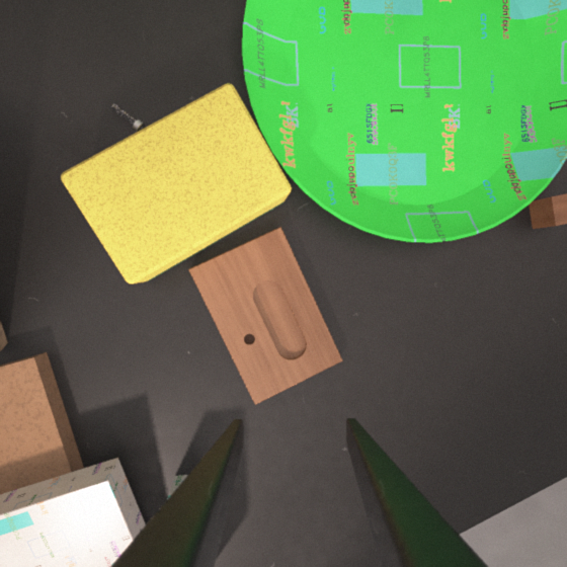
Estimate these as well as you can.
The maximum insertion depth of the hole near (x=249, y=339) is 0.7 cm.
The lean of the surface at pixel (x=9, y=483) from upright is 90°.
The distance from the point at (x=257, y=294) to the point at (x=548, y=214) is 21.9 cm.
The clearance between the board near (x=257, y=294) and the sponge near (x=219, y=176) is 0.7 cm.
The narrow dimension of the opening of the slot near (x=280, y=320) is 2.1 cm.
